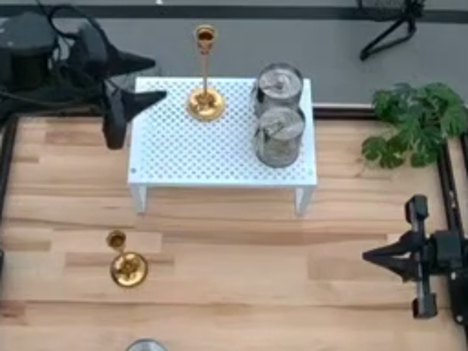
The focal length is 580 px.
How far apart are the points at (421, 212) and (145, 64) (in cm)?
45.8
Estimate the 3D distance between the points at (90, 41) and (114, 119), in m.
0.100
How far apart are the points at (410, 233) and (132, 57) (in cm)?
47.6
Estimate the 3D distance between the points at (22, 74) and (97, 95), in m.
0.107
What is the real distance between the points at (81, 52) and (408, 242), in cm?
53.2
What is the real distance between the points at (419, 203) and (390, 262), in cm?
9.8
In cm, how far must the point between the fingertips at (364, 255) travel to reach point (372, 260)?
1.4
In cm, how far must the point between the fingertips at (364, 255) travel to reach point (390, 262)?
3.8
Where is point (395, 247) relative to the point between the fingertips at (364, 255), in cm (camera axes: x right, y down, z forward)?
4.4, -1.2, -1.1
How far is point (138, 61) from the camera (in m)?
0.820
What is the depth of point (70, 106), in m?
0.768
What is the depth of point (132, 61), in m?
0.818
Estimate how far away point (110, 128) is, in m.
0.736
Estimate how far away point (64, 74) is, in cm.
75.1
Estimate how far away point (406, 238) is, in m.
0.862
